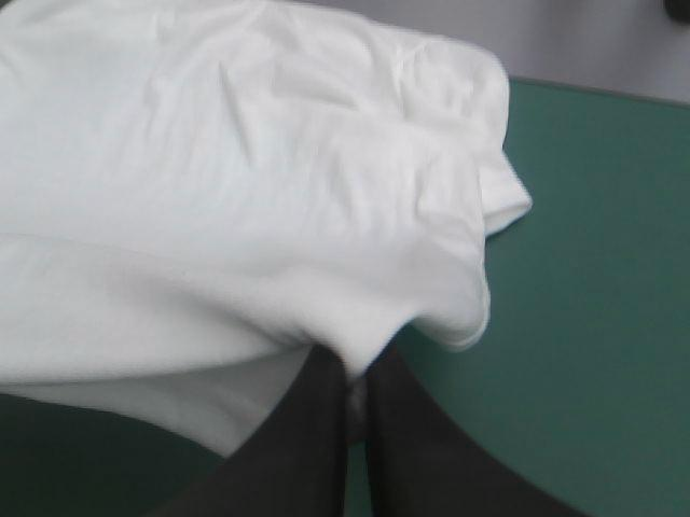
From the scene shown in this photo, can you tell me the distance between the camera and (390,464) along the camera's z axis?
72mm

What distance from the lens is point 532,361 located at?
319mm

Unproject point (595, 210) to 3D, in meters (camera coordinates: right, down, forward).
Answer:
(0.165, -0.015, 0.352)

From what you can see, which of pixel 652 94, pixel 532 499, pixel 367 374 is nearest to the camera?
pixel 532 499

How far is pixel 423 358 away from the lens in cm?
32.3

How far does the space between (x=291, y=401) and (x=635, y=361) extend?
11.51 inches

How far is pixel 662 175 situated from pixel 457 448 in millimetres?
352

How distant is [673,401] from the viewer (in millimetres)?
305

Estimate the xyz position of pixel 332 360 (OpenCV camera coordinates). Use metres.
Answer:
(-0.002, 0.025, 0.104)

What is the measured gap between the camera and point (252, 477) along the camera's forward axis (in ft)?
0.222

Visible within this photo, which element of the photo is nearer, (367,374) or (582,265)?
(367,374)

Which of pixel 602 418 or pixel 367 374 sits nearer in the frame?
pixel 367 374

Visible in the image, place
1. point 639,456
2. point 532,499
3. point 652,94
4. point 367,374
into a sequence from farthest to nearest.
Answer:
1. point 652,94
2. point 639,456
3. point 367,374
4. point 532,499

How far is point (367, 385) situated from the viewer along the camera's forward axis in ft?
0.325

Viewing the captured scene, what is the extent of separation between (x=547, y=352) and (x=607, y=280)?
0.202 ft

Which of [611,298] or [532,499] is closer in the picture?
[532,499]

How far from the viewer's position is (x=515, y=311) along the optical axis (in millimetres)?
330

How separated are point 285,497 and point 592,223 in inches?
13.17

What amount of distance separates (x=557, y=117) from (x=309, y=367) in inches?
13.36

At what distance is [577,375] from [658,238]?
106mm

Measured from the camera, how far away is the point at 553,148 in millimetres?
372

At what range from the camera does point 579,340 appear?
0.321m

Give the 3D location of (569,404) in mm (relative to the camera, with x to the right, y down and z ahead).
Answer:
(129, 98, 308)
